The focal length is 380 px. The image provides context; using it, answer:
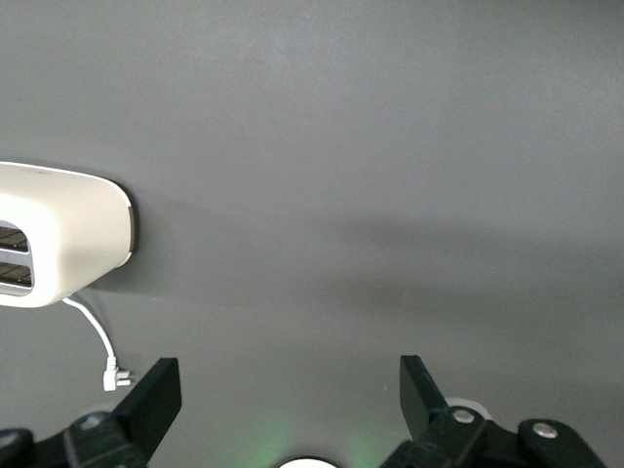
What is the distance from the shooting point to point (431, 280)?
540mm

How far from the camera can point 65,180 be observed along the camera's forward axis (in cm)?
48.7

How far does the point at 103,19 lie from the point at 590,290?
2.430ft

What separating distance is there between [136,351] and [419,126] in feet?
1.837

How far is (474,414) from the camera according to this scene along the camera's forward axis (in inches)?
4.16

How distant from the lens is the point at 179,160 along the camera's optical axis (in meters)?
0.519

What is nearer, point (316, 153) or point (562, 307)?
point (316, 153)

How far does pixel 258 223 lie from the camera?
0.537m

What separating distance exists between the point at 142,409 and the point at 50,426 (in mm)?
775

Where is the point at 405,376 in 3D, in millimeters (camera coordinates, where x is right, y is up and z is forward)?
(34, -52, 141)

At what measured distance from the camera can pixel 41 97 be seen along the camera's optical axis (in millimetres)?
509

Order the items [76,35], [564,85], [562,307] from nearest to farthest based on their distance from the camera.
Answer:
1. [564,85]
2. [76,35]
3. [562,307]

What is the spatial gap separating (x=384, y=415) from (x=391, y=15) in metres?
0.583

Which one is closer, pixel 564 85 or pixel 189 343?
pixel 564 85

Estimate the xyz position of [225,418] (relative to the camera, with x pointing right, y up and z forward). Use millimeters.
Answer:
(-155, -313, 650)

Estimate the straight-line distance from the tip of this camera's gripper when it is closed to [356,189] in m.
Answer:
0.374

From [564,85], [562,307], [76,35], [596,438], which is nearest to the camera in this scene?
[564,85]

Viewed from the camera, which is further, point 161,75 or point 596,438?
point 596,438

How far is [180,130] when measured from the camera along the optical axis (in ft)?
1.661

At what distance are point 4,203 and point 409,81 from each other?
47.2 centimetres

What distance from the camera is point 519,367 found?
1.867 feet

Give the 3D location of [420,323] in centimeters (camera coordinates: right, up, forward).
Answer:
(15.7, -12.7, 56.2)

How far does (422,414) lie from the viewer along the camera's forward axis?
119mm

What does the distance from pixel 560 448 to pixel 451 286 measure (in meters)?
0.470

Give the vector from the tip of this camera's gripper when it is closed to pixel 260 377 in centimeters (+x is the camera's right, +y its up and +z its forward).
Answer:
(-7.8, -16.6, 45.3)

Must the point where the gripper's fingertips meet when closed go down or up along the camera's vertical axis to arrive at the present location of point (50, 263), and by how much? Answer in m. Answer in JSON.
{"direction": "up", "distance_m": 0.035}

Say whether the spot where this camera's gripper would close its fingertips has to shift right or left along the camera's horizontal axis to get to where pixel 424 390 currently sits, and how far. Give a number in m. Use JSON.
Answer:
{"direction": "right", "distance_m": 0.046}
